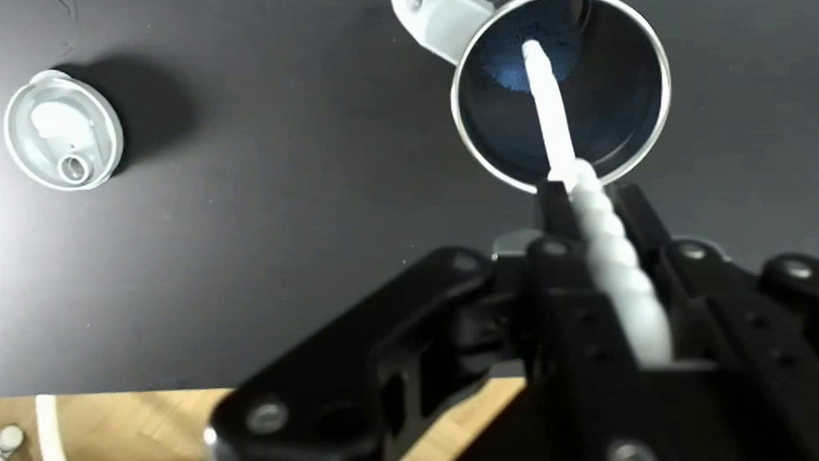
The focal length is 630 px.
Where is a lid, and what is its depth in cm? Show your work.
Location: (65, 130)
Edges: (10, 101), (117, 166)
Apparent span = sqrt((117 - 10)**2 + (166 - 101)**2) = 125 px
Physical span ~ 9.4 cm
Distance from the camera = focal length * physical span / apparent span = 630 * 9.4 / 125 = 47.4 cm
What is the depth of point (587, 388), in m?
0.081
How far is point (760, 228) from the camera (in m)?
0.528
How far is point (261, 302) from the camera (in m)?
0.558
